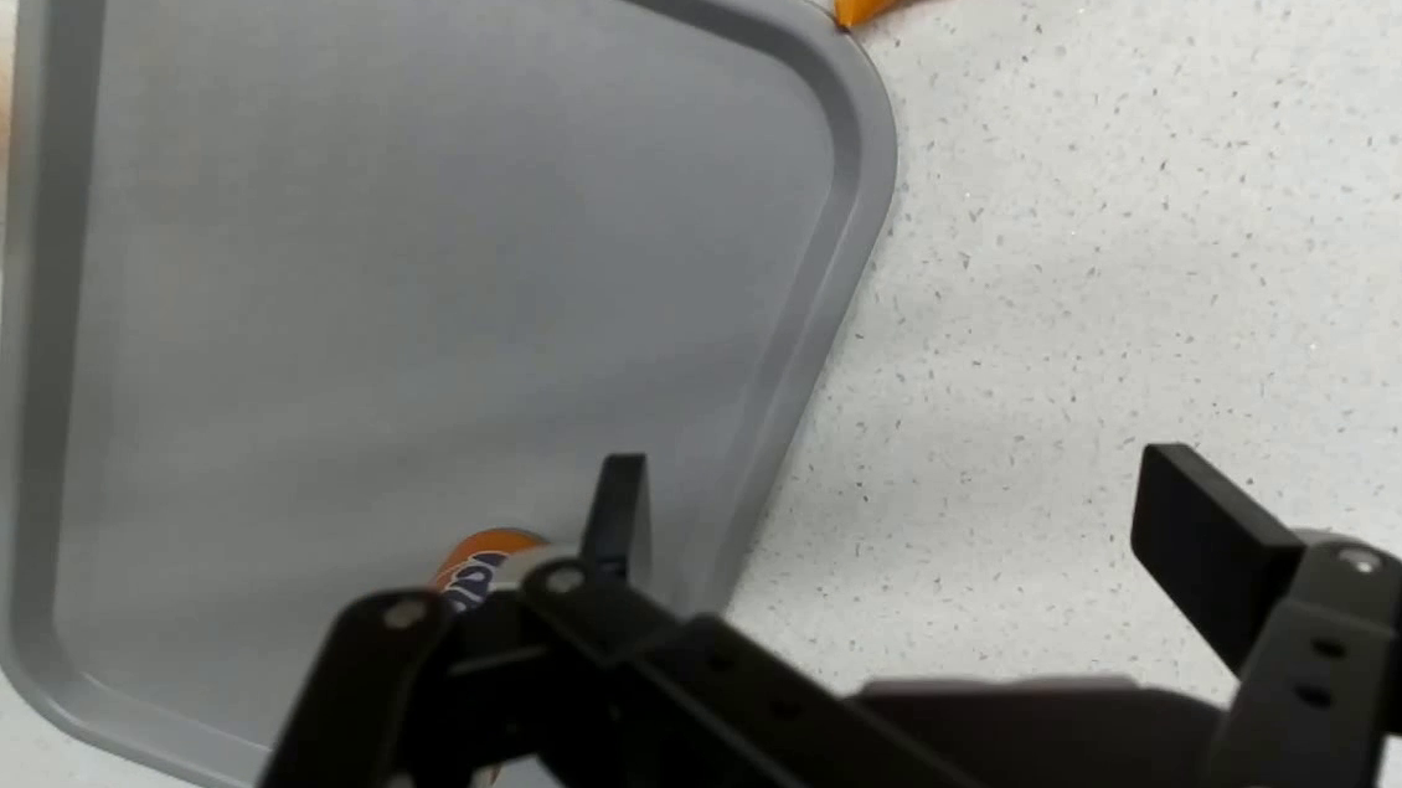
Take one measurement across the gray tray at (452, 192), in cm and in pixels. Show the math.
Real span ≈ 31.8 cm
Opposite edges: (2, 349), (810, 388)
Span in pixels = √((810 − 2)² + (388 − 349)²) = 809 px
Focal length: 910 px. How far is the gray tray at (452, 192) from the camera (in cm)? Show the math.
Distance = focal length × real span ÷ span in pixels = 910 × 31.8 ÷ 809 = 35.8 cm
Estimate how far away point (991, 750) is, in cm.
8.5
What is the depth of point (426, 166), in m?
0.331
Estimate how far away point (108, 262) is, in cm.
35.9
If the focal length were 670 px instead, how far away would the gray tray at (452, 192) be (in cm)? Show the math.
Distance = focal length × real span ÷ span in pixels = 670 × 31.8 ÷ 809 = 26.3 cm
